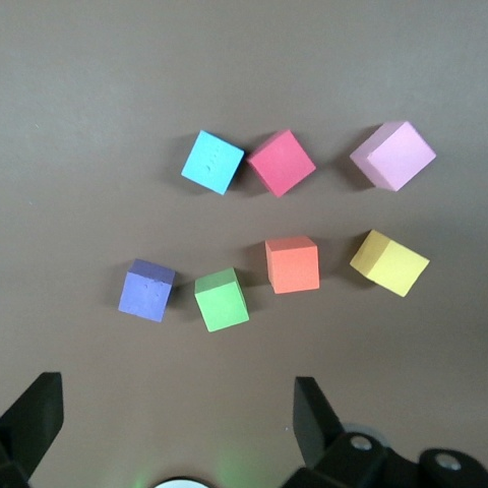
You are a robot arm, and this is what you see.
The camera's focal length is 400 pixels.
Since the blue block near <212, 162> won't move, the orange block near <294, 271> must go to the left in the image to meet it.
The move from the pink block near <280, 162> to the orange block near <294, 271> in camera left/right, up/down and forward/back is 3 cm right, 14 cm down and 3 cm forward.
